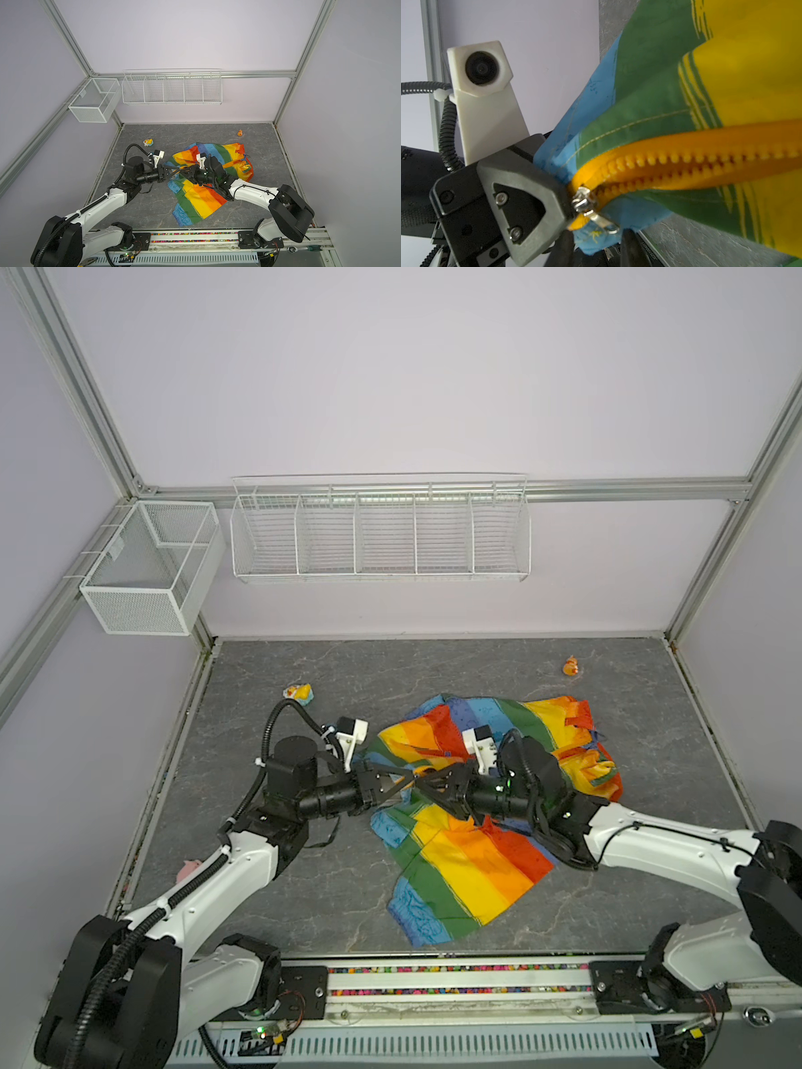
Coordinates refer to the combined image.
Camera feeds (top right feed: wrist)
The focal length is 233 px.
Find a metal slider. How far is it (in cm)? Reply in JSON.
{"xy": [582, 200], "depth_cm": 9.5}
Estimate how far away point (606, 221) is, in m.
0.10
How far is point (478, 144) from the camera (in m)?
0.15
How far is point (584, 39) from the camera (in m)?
0.61
